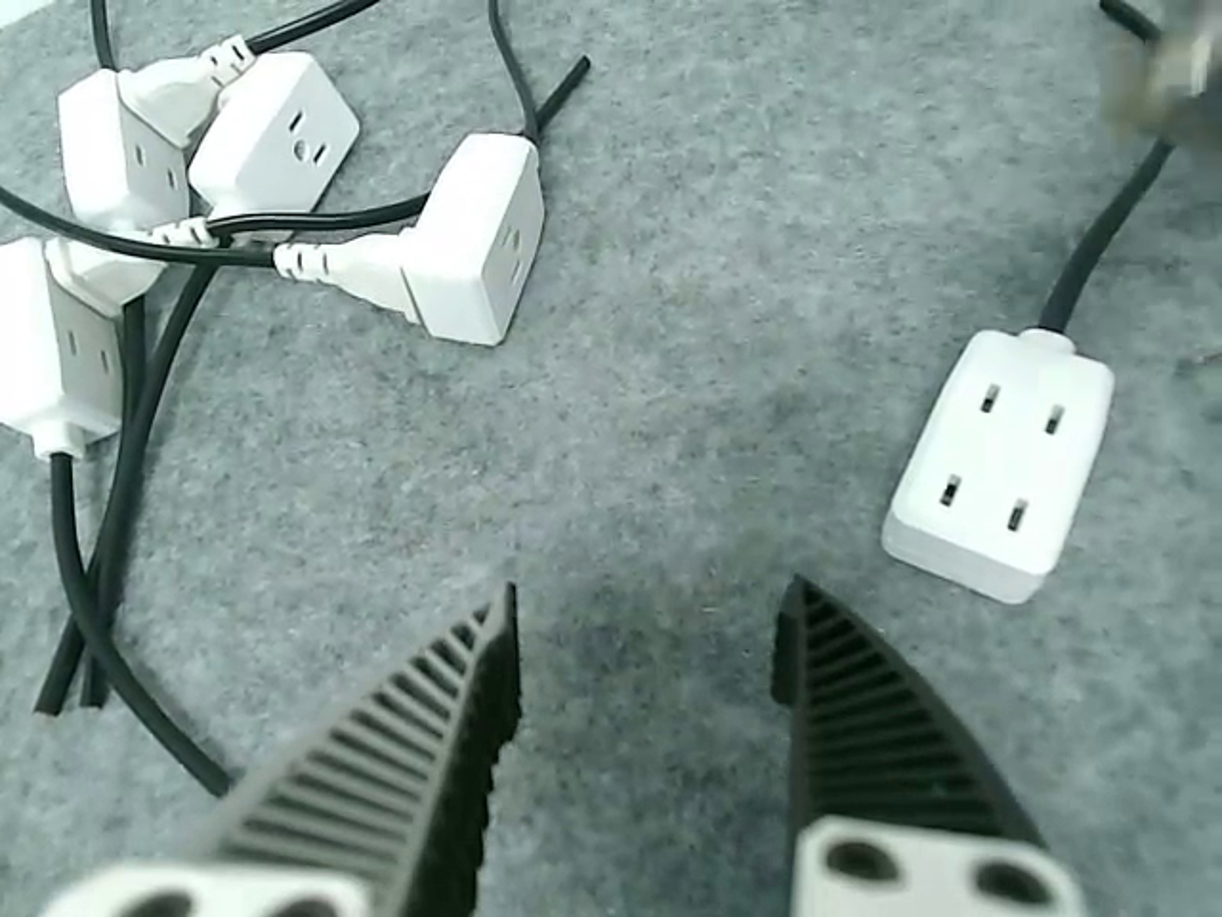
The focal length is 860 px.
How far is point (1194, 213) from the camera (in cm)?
20.2
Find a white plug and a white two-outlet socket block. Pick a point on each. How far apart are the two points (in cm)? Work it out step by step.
White plug: at (986, 501), depth ~ 15.9 cm
White two-outlet socket block: at (277, 142), depth ~ 24.1 cm
Difference across the image ~ 18.8 cm
Depth difference = 24.1 - 15.9 = 8.2 cm
Distance = sqrt(difference across the image**2 + depth difference**2) = sqrt(18.8**2 + 8.2**2) = 20.5 cm
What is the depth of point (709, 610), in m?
0.179
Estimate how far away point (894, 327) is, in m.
0.203
